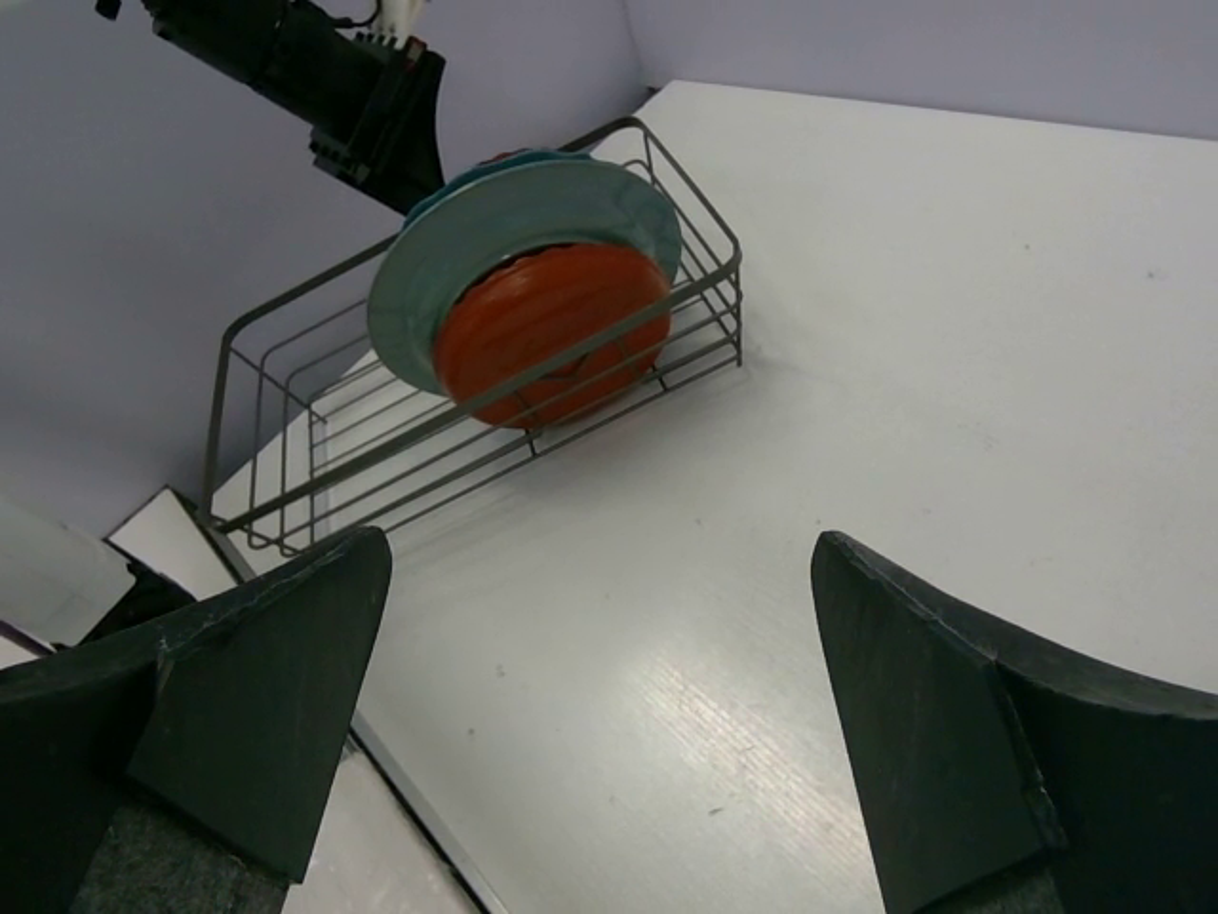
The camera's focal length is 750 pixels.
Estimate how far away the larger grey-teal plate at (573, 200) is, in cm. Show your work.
Physical size ≈ 20.0 cm
Edge pixels: (369, 330), (654, 190)
Size in pixels = √((654 - 369)² + (330 - 190)²) = 318 px
Depth = focal length × physical size / size in pixels = 750 × 20.0 / 318 = 47.2 cm
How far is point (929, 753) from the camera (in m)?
0.092
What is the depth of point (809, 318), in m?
0.568
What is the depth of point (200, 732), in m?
0.085
